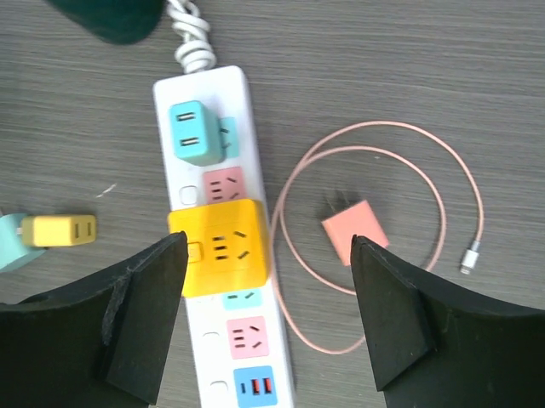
Input: If motion from the teal plug located at (x=15, y=254)'s position to the yellow cube adaptor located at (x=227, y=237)'s position continued one more equal step, would it end up to the left or right of the yellow cube adaptor?
Output: Right.
Input: If motion from the yellow cube adaptor's position to the teal plug located at (x=15, y=254)'s position continued one more equal step, would it end up to the left or right of the teal plug located at (x=15, y=254)?
Output: Left.
Input: Which edge of the photo, left or right, is the yellow plug located at (x=46, y=231) nearer to?
Output: Left.
